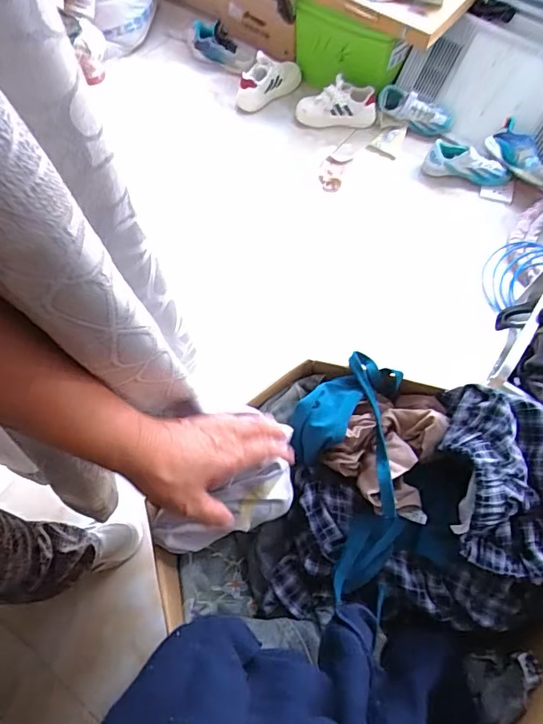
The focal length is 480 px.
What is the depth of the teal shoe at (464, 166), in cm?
145.1
